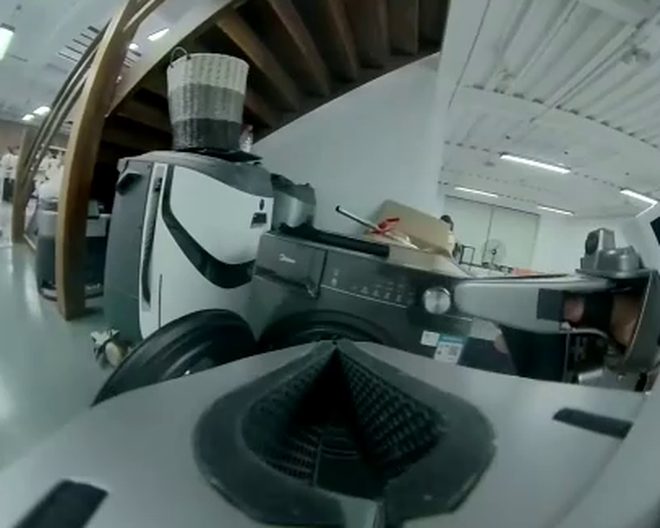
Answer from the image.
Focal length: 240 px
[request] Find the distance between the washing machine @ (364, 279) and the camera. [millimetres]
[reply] Somewhere near 604 millimetres.
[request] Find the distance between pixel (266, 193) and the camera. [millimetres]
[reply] Somewhere near 1079 millimetres.
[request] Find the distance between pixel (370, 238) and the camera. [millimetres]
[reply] Somewhere near 1334 millimetres.
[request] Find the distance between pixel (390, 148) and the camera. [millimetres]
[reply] Somewhere near 1864 millimetres.
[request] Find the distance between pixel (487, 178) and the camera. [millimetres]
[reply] Somewhere near 4676 millimetres.
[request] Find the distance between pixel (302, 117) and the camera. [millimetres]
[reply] Somewhere near 1881 millimetres.
